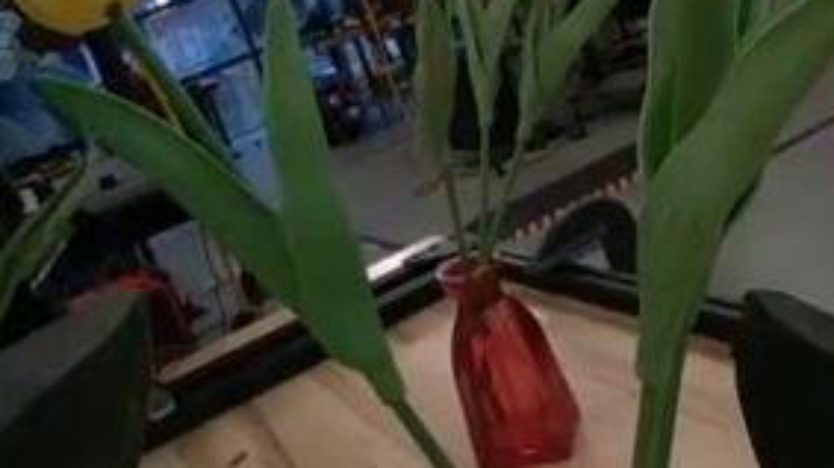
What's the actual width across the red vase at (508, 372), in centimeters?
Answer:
5.1 cm
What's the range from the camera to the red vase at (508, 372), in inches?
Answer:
19.7 in
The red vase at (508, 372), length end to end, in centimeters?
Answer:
10.5 cm
